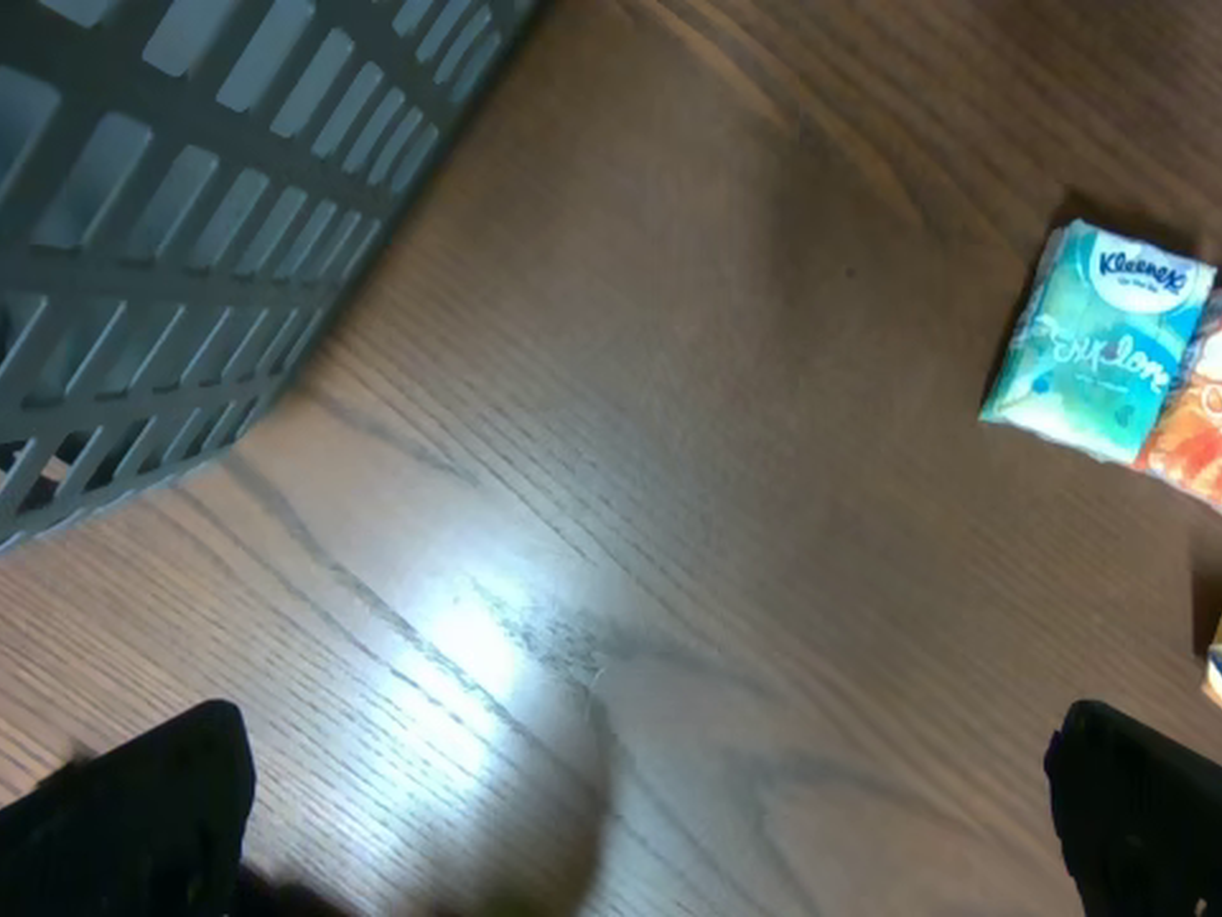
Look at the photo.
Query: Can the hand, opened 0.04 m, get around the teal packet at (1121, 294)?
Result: no
